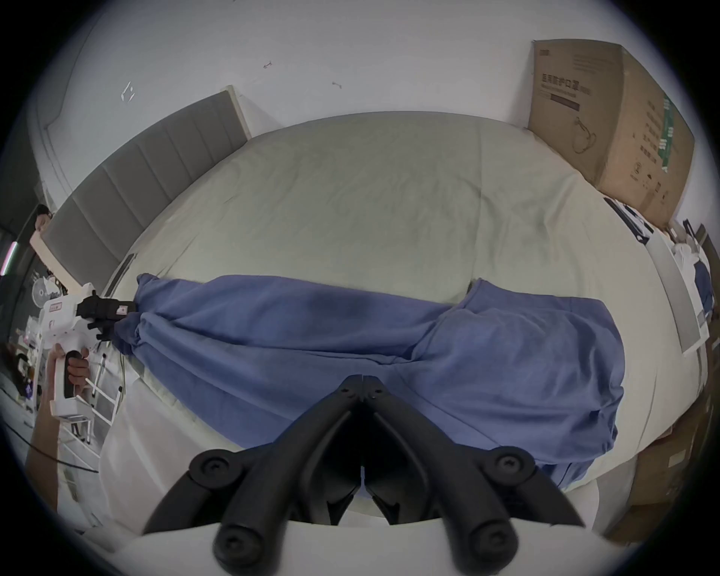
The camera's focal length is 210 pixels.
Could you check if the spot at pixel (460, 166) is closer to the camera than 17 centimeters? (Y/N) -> N
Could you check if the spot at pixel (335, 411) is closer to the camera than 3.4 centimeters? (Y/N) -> N
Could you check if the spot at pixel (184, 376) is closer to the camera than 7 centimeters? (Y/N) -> N
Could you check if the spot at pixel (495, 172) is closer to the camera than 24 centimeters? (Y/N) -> N
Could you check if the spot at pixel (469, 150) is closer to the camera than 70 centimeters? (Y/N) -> Y
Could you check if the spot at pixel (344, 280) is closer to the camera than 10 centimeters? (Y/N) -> N
